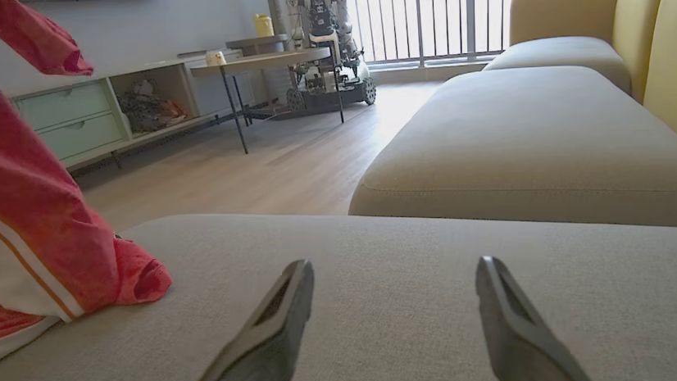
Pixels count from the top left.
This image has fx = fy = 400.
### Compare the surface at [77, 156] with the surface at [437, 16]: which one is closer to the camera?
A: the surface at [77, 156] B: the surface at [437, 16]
A

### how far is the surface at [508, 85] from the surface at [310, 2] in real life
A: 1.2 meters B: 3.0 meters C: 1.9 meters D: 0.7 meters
C

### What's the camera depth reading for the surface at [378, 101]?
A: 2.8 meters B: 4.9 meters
A

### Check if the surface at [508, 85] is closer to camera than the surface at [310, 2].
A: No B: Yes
B

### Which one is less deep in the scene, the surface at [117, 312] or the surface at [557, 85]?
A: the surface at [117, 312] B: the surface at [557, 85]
A

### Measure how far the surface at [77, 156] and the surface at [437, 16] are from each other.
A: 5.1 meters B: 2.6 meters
B

